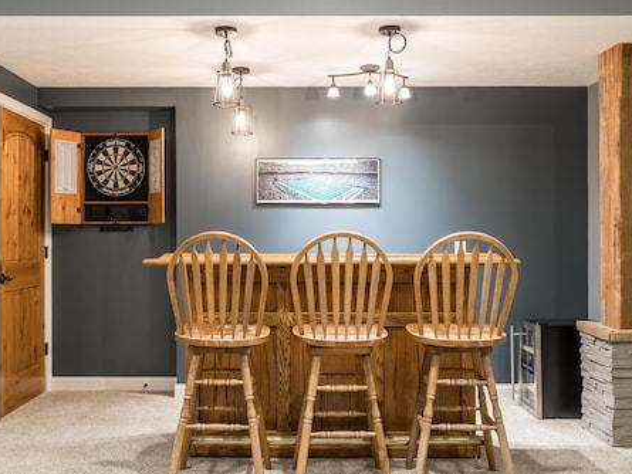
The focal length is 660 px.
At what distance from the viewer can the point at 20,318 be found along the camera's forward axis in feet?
14.3

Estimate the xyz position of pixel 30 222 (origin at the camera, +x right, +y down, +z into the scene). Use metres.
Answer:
(-1.96, -0.10, 4.51)

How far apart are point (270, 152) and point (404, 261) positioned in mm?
1979

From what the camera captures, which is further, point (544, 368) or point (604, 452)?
point (544, 368)

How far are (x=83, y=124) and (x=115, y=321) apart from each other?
1.48m

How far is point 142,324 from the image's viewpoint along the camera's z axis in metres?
4.89

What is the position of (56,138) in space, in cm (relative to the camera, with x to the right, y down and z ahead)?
(-184, -70, 466)

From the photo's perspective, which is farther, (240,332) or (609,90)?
(609,90)

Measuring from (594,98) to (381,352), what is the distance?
259cm

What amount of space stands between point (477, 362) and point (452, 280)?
0.42 meters

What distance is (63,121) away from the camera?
16.0ft

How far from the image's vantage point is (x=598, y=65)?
398cm

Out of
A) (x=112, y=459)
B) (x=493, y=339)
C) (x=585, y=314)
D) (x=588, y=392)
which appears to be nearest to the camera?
(x=493, y=339)

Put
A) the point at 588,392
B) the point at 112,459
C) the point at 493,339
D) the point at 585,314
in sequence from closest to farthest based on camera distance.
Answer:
the point at 493,339, the point at 112,459, the point at 588,392, the point at 585,314

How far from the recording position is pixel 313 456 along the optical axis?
10.4 feet

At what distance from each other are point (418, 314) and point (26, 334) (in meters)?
2.94

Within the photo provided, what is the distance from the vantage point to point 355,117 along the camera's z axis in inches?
187

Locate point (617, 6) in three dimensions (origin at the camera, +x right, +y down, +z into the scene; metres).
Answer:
(1.43, -1.10, 3.20)

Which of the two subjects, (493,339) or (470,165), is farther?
(470,165)

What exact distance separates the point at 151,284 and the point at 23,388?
1109 millimetres

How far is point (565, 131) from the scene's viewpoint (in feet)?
15.7

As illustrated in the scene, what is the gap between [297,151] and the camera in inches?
187

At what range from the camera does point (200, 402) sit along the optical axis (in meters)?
3.13
